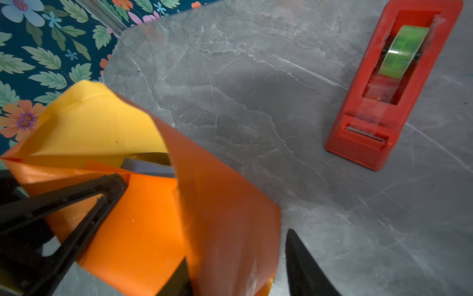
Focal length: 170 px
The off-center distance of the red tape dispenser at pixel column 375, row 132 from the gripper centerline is 11.2 centimeters to the right.
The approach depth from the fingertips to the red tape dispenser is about 7.0 centimeters.
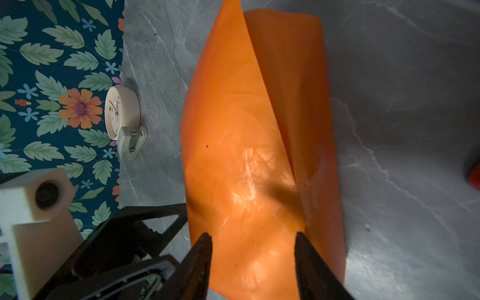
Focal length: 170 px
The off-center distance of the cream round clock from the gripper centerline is 29.8 centimeters to the left.
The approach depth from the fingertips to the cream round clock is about 32.6 centimeters.
